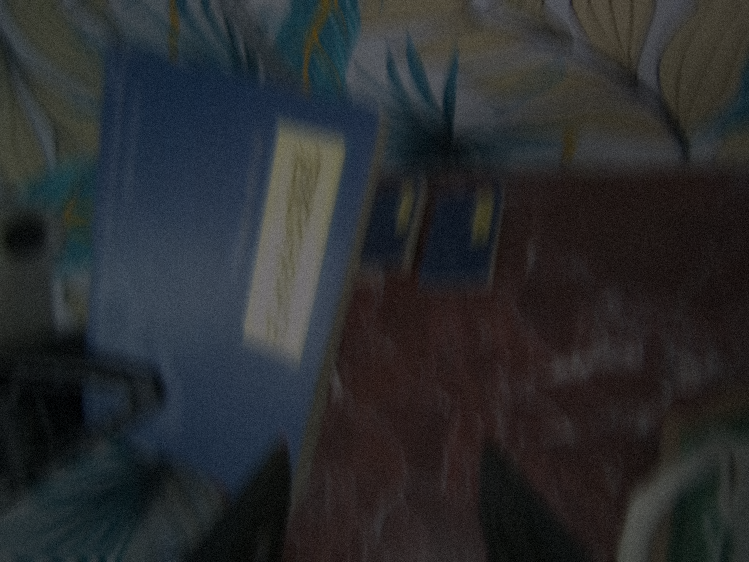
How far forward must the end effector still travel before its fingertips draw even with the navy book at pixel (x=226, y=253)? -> 7.3 centimeters.
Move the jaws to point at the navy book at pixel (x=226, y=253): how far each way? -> Left: 7.2 centimeters, up: 3.2 centimeters.
